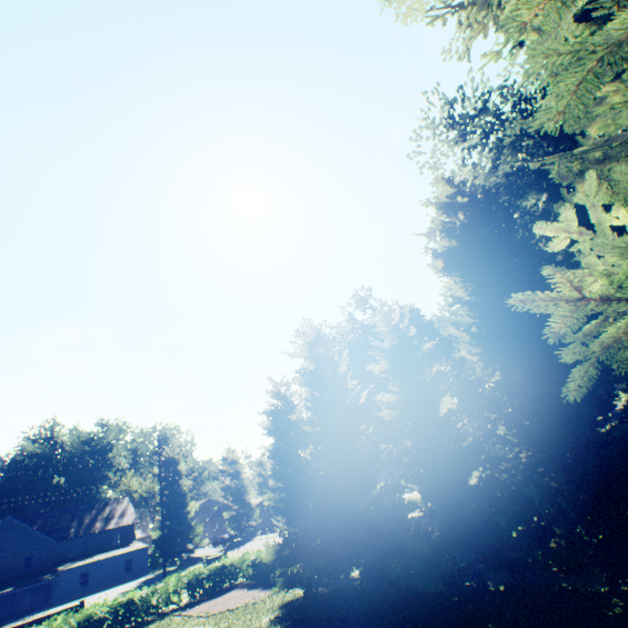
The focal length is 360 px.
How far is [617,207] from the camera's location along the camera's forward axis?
508 centimetres

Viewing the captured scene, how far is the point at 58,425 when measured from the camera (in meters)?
66.9

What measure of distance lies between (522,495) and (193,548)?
5218 centimetres

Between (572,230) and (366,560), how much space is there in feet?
57.4

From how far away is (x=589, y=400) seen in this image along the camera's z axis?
1052cm

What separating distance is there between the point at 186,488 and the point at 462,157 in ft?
174

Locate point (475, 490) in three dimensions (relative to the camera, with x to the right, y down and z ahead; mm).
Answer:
(6287, 6895, 13223)

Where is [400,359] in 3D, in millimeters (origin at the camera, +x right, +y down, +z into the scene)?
(4035, 2146, 16124)

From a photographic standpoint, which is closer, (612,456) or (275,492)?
(612,456)

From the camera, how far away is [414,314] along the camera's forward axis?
1495 inches

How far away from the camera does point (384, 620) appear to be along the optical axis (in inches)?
499

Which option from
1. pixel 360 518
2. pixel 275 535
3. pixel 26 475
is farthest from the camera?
pixel 26 475

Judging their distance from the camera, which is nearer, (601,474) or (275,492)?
(601,474)

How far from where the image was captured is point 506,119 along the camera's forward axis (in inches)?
805

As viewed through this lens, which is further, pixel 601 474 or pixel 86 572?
pixel 86 572

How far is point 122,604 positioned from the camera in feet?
71.2

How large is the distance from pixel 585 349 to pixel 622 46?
2.81 m

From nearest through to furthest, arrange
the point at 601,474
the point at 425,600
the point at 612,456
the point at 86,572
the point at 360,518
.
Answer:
the point at 612,456 < the point at 601,474 < the point at 425,600 < the point at 360,518 < the point at 86,572

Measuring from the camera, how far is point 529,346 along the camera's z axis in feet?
40.0

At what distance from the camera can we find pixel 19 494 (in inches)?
2371

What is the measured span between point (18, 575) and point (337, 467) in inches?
2102

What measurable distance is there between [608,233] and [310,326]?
18.1 metres

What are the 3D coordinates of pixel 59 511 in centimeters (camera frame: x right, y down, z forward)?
(-3767, 2960, 5326)
